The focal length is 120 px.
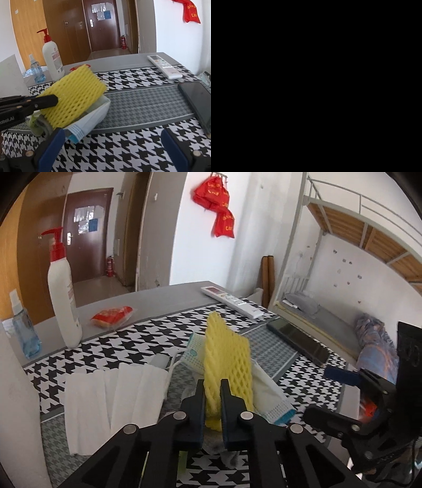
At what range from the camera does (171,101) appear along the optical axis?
0.702 feet

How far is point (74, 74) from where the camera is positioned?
19.0 centimetres

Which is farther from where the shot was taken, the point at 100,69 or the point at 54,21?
the point at 54,21

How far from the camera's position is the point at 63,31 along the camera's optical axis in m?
1.68

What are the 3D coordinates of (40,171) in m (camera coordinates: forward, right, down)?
(0.053, -0.046, 0.057)

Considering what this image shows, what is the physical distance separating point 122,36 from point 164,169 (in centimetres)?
375.3

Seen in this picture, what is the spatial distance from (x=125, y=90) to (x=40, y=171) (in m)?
0.25

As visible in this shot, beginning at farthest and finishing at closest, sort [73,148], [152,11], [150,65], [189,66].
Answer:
[189,66], [152,11], [150,65], [73,148]

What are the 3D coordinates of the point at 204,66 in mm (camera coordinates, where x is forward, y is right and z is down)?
(1235, 1463, -334)

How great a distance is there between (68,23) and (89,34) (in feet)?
5.58

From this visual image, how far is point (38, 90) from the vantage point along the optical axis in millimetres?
372

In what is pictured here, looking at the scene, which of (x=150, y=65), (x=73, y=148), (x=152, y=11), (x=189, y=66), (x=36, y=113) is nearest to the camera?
(x=73, y=148)

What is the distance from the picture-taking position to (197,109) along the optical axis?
0.539 ft

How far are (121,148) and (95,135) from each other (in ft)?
0.17

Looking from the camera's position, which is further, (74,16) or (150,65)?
(74,16)

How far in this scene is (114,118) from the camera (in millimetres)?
206

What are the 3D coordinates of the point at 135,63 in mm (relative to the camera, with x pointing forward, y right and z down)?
(417, 109, -85)

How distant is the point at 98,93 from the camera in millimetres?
179

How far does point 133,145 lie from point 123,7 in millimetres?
3466

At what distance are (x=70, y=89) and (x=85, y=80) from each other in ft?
0.10

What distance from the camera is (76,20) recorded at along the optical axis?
2.41 metres

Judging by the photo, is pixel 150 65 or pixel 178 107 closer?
pixel 178 107

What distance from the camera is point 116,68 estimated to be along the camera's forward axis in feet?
1.30
